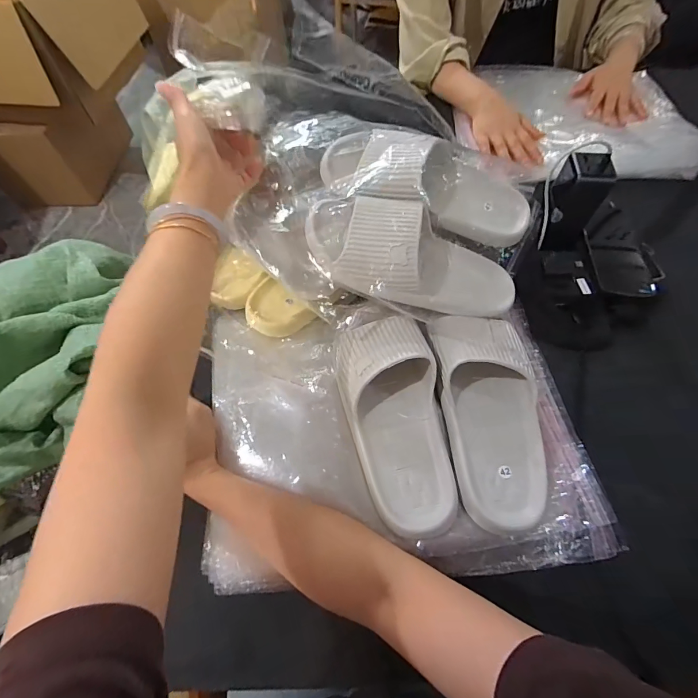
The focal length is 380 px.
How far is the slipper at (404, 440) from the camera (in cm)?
39.6
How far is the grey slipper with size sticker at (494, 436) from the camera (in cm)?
40.1
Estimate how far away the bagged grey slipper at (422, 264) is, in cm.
43.0
